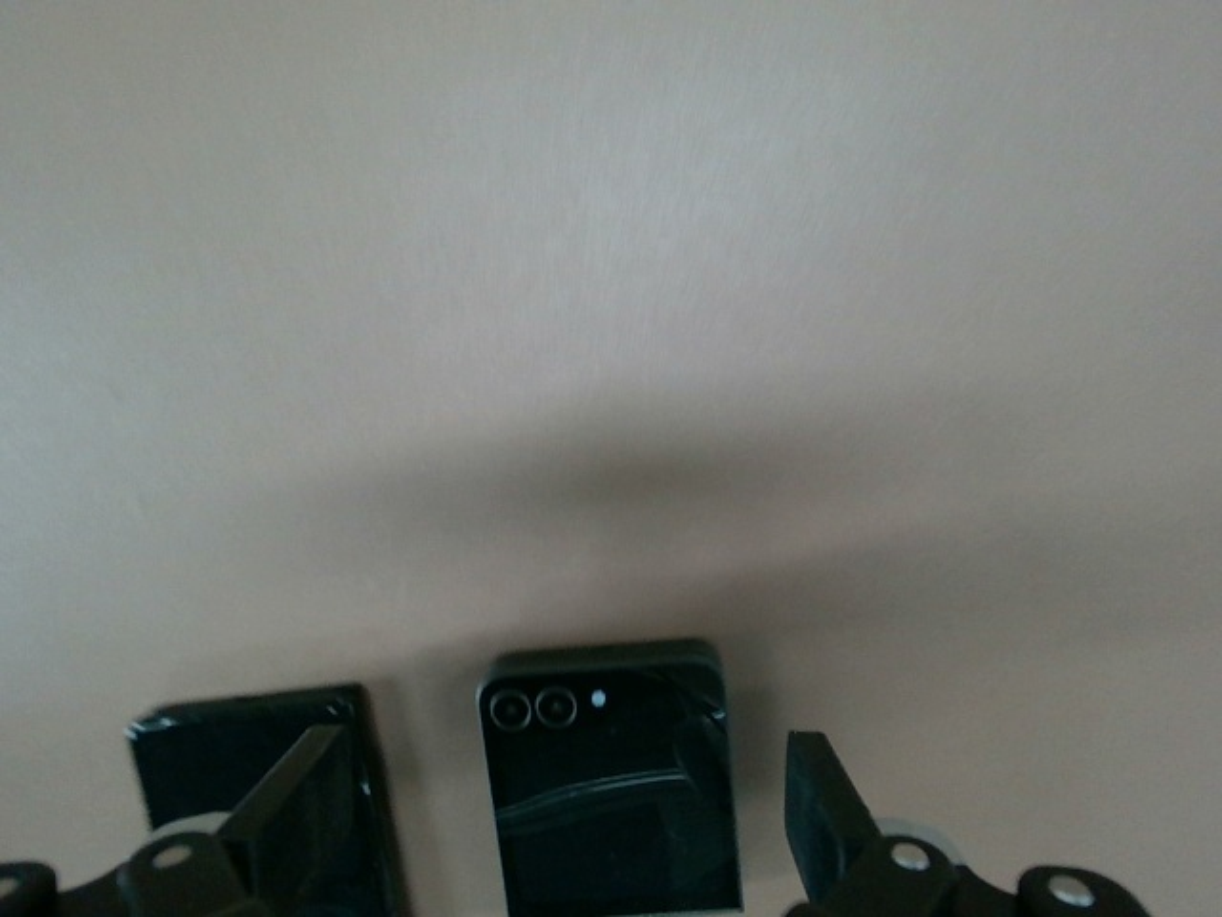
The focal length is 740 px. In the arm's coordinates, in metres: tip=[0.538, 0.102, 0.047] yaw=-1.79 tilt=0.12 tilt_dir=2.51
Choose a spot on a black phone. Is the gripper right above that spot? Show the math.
Black phone: at (604, 736)
Going straight down, the gripper lands at: (590, 643)
Offset right in the image: about 0.003 m
Offset up in the image: about -0.025 m
Image right, in the arm's axes = (cos(yaw), sin(yaw)) = (cos(-1.79), sin(-1.79)) = (-0.217, -0.976)
Image up, in the arm's axes = (-sin(yaw), cos(yaw)) = (0.976, -0.217)
Move = offset right * image right + offset up * image up = 0.003 * (-0.217, -0.976) + (-0.025) * (0.976, -0.217) = (-0.025, 0.002) m
New position = tip + move = (0.538, 0.102) + (-0.025, 0.002) = (0.513, 0.104) m
Length of the move = sqrt((-0.025)^2 + 0.002^2) = 0.025 m
Lined up (within 0.02 m)? 0.025 >= 0.02, so no
